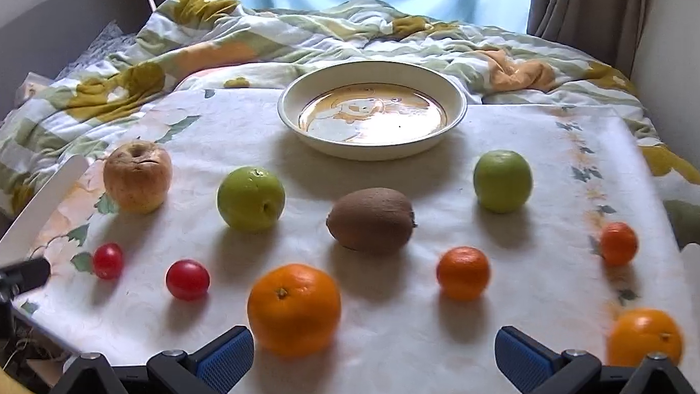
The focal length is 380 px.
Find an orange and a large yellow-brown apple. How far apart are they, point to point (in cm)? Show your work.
Orange: pixel (294, 304), depth ≈ 20.6 cm
Large yellow-brown apple: pixel (139, 167), depth ≈ 28.0 cm
Difference in the image plane ≈ 18.7 cm
Depth difference = 28.0 - 20.6 = 7.4 cm
Distance = √(difference in the image plane² + depth difference²) = √(18.7² + 7.4²) = 20.1 cm
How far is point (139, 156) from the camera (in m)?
0.297
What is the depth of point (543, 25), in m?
1.185
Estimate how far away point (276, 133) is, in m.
0.394
